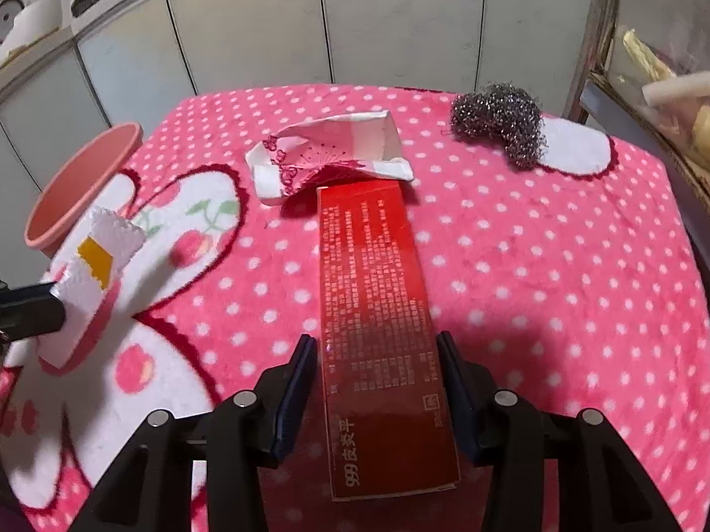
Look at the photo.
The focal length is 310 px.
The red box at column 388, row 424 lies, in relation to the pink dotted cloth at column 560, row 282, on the left side of it in the image.
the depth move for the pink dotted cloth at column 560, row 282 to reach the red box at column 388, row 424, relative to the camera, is closer
